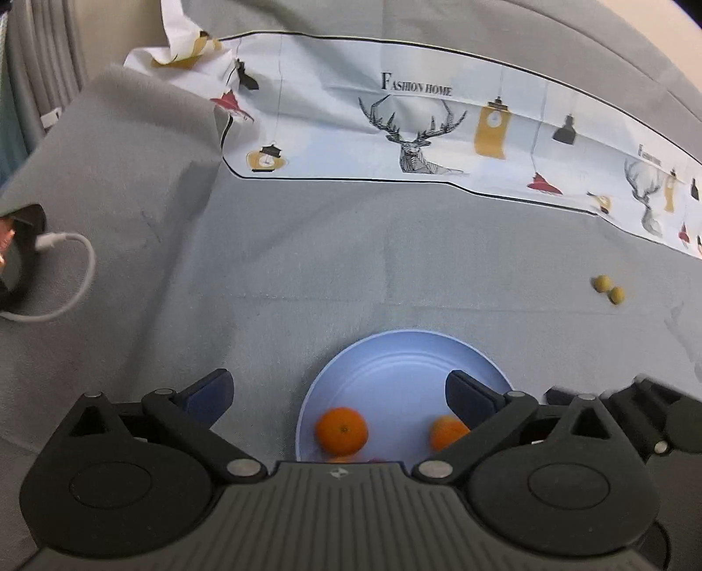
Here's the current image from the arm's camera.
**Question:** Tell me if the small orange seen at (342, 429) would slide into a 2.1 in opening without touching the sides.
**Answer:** Yes.

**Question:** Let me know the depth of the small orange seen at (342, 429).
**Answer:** About 21.3 cm.

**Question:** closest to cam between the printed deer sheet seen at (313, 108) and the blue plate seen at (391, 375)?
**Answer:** The blue plate.

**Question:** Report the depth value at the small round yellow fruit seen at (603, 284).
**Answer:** About 35.7 cm.

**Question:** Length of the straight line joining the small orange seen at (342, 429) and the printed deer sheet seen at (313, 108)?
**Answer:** About 45.6 cm.

